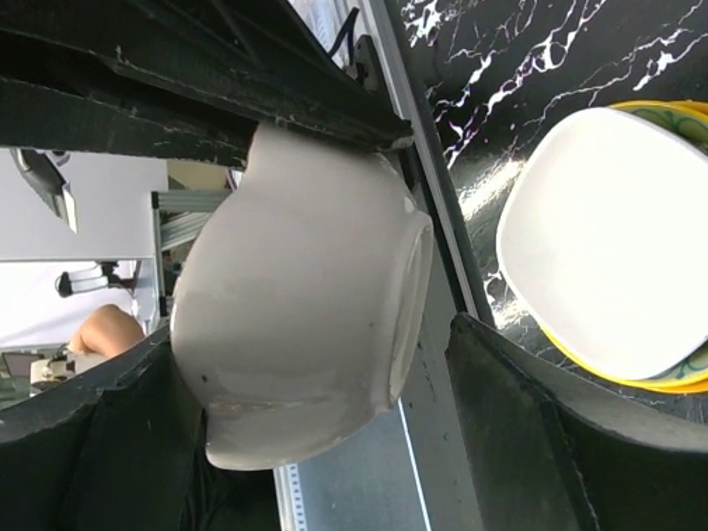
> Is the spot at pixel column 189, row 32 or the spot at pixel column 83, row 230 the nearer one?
The spot at pixel column 189, row 32.
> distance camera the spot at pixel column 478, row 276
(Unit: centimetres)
45.7 cm.
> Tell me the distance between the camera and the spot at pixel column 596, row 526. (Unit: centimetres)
6.7 cm.
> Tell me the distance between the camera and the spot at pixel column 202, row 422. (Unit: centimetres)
12.5 cm.
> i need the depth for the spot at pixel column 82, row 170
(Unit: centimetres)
236.0 cm.
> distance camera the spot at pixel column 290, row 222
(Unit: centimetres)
11.5 cm.
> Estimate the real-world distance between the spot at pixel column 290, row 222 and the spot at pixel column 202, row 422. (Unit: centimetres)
5.1 cm.
